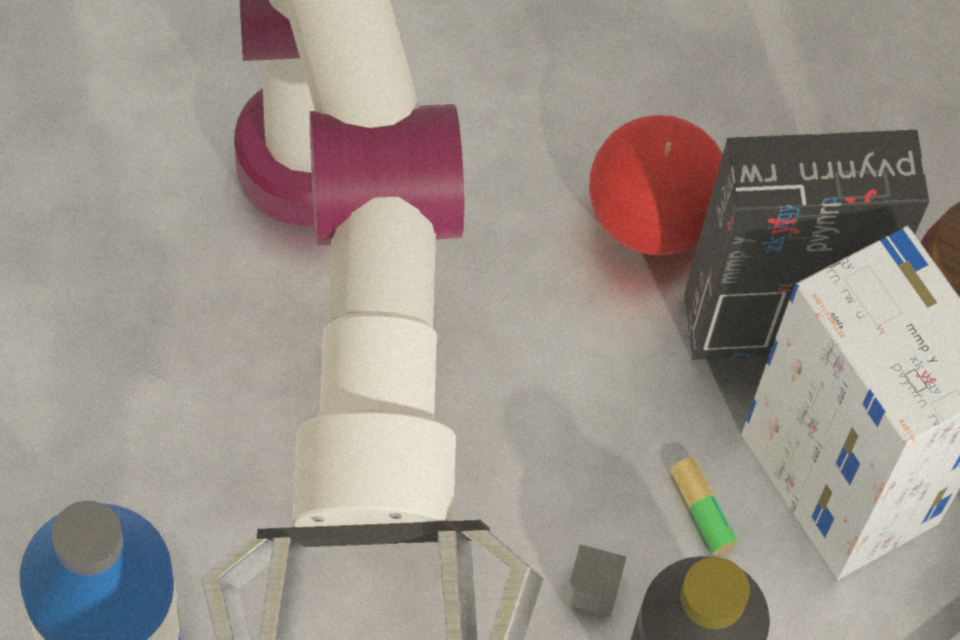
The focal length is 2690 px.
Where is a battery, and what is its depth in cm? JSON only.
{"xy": [704, 506], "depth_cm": 136.1}
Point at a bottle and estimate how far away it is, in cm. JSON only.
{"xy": [703, 603], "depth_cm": 121.5}
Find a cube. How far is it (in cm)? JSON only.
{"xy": [595, 580], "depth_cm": 133.0}
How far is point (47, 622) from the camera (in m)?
1.201
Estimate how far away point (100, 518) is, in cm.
117.2
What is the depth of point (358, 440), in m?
1.113
